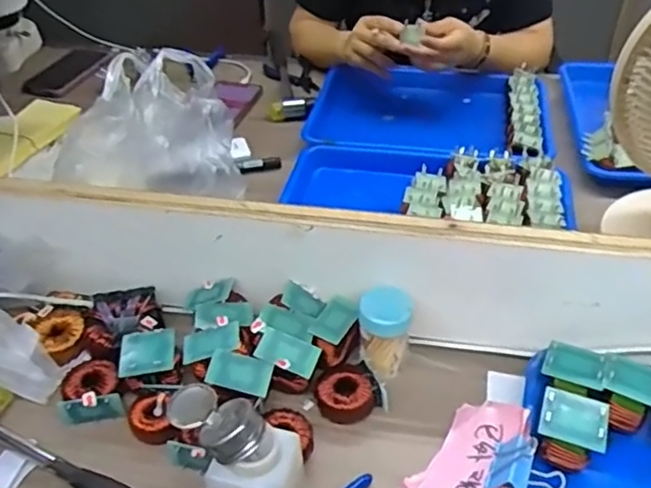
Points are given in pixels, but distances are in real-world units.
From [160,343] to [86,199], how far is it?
0.156 meters

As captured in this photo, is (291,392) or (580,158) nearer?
(291,392)

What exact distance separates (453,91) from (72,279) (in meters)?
0.644

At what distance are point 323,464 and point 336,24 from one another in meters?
0.846

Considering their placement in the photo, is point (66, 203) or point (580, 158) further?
point (580, 158)

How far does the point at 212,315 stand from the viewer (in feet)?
1.898

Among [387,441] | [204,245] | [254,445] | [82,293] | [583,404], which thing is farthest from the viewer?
[82,293]

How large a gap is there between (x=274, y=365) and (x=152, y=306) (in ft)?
0.515

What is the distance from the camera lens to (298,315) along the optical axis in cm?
56.7

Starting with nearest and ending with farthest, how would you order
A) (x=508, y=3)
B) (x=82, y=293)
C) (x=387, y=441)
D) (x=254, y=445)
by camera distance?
(x=254, y=445), (x=387, y=441), (x=82, y=293), (x=508, y=3)

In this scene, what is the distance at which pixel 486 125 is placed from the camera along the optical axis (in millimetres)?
980

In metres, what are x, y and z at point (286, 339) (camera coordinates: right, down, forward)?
(-0.033, 0.080, 0.541)

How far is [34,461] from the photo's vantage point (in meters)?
0.516

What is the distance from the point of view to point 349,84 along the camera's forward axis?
98.6cm

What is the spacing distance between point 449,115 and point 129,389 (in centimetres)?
64.7

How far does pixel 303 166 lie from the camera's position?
0.817 m

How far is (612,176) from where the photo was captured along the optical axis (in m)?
0.786

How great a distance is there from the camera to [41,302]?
2.092 feet

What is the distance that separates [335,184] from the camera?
2.781ft

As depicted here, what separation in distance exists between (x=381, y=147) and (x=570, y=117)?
0.267 m

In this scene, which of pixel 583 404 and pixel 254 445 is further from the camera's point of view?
pixel 583 404

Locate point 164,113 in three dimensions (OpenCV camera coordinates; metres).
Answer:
(-0.170, -0.137, 0.674)

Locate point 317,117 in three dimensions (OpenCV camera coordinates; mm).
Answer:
(-11, -180, 910)
